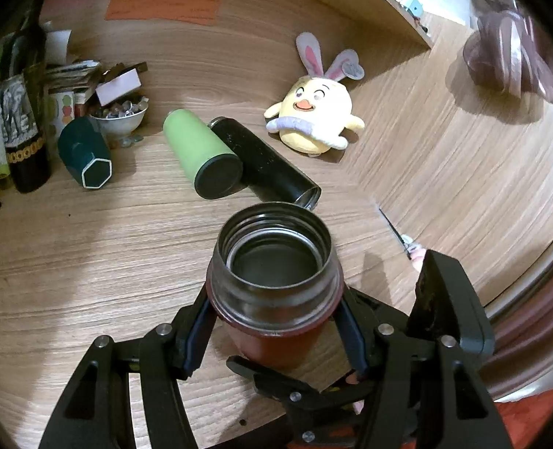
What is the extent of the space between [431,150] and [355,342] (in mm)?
404

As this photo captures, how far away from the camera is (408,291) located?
11.58 inches

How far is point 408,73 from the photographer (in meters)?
0.32

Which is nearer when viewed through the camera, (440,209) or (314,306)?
(314,306)

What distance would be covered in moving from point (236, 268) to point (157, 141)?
33.4cm

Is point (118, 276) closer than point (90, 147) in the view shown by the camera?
Yes

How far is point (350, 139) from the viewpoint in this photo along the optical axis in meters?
0.48

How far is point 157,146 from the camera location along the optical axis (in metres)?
0.33

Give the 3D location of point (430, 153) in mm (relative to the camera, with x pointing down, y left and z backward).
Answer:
(-132, -284, -330)

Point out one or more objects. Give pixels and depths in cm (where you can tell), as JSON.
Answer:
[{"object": "black cup", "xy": [264, 164], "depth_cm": 28.0}, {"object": "yellow bunny plush", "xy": [316, 120], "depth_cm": 40.1}, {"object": "wine bottle", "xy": [22, 112]}, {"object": "bowl", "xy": [122, 121], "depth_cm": 26.1}, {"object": "red cup", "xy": [275, 343], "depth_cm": 8.7}, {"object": "teal cup", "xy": [87, 156]}]

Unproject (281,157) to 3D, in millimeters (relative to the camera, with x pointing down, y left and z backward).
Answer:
(-89, -7, -291)

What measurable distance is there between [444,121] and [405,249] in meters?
0.26

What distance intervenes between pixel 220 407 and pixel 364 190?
1.545 ft

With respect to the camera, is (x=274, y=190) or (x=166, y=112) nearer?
(x=274, y=190)

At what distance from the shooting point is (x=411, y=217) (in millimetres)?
385

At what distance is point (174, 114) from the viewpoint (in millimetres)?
301

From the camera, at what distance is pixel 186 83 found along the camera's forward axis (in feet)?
1.18

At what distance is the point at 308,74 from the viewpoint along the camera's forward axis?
1.444ft
